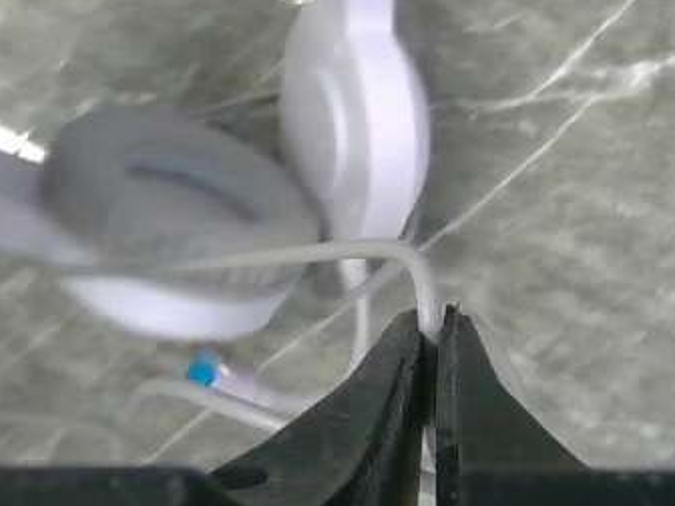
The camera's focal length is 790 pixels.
Q1. Work out whether point (185,492) or point (240,342) is the more distant one.
A1. Point (240,342)

Q2. If I'm looking through this camera, how far away is point (457,284)? Round it. Don't use digits.
A2. Thirty-seven centimetres

Q3. Find the depth of point (292,225). Round it. Don't use digits.
A3. Thirty-one centimetres

Q4. Point (603,237) is how far from the camera? Round it. Don't use digits.
A4. Thirty-five centimetres

Q5. is point (258,262) further away than 60 centimetres from cam
A5. No

Q6. camera to point (294,197) distance pls
Round it. Don't use digits.
A6. Thirty-three centimetres

